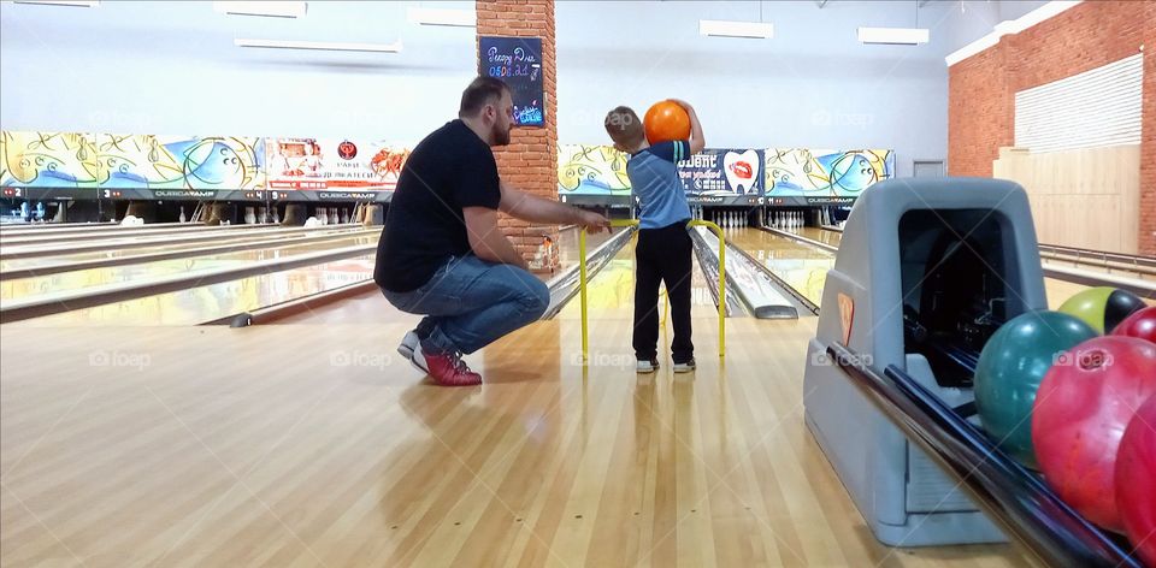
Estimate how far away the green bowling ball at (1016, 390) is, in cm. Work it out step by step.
Edge pixels: (1069, 314), (1003, 452)
Real size ≈ 20.5 cm
Size in the image = √((1069 - 1003)² + (452 - 314)²) = 153 px
Focal length ≈ 730 px
Distance from the camera = focal length · real size / size in the image = 730 · 20.5 / 153 = 97.8 cm
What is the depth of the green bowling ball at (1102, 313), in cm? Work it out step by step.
Edge pixels: (1059, 307), (1145, 307)
Real size ≈ 14.9 cm
Size in the image = 1145 - 1059 = 86 px
Distance from the camera = focal length · real size / size in the image = 730 · 14.9 / 86 = 126.5 cm
